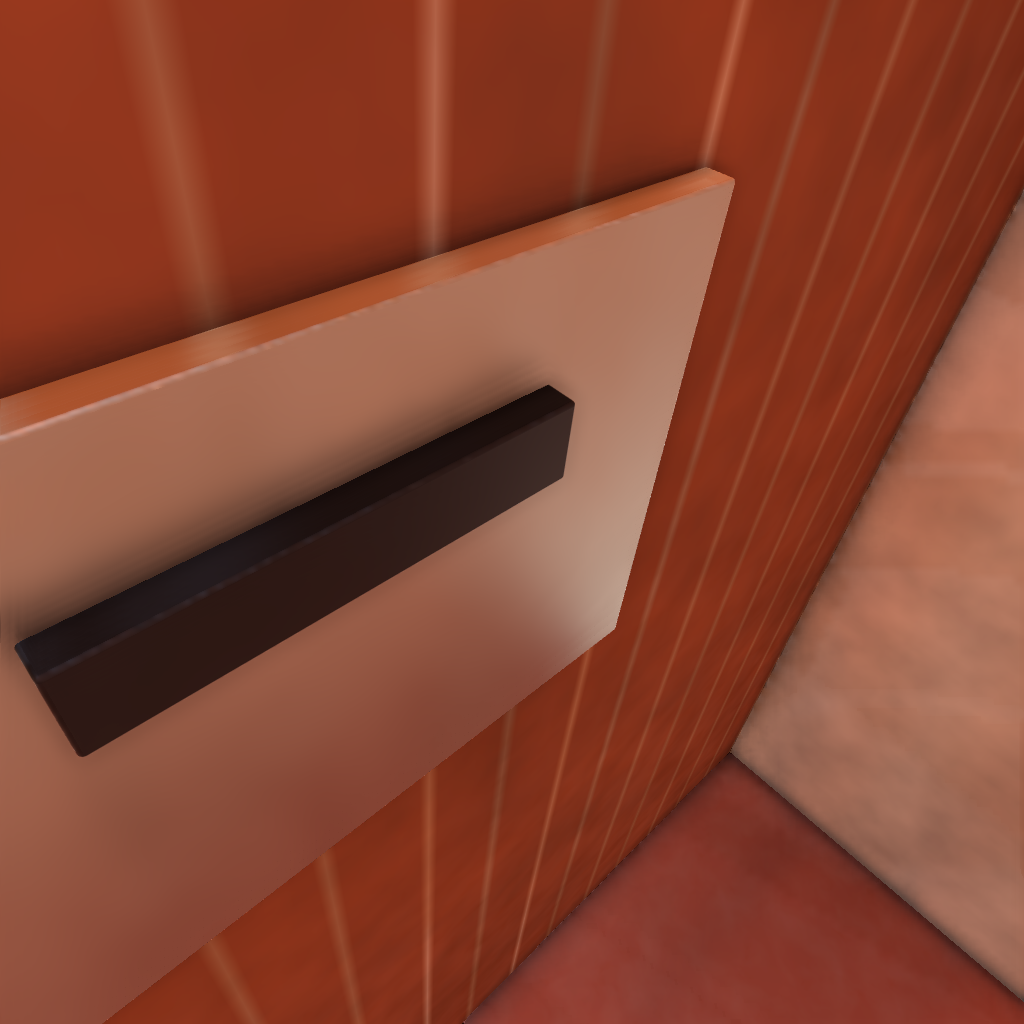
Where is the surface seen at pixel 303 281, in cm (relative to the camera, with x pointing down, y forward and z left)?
(-6.6, 22.4, 5.9)

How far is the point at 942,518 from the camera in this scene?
0.861 metres

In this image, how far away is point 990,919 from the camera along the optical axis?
106.1cm

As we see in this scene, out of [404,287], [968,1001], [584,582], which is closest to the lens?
[404,287]

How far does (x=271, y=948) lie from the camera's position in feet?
1.528

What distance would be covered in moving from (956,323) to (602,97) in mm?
640

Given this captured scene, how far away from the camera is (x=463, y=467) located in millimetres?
276

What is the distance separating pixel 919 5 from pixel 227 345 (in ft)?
1.240

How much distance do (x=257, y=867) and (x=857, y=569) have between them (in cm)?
82.2

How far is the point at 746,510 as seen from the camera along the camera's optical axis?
0.637 m

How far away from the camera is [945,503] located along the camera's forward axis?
0.851m

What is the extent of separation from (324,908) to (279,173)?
0.443 m

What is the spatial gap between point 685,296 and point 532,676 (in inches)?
9.43

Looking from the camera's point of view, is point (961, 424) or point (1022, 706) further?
point (1022, 706)

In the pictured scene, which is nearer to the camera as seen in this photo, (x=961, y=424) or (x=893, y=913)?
(x=961, y=424)

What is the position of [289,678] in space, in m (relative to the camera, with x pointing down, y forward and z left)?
(0.063, 0.300, 0.085)

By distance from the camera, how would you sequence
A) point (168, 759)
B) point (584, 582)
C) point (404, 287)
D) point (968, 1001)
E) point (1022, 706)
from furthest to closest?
point (968, 1001), point (1022, 706), point (584, 582), point (168, 759), point (404, 287)

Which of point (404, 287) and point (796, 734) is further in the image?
point (796, 734)

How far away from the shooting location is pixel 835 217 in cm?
44.6

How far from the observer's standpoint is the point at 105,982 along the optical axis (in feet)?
1.081

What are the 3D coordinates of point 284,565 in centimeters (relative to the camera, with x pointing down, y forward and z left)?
(1.6, 23.9, 6.9)

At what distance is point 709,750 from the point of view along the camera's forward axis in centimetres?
117.5

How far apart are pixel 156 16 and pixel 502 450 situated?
0.536ft
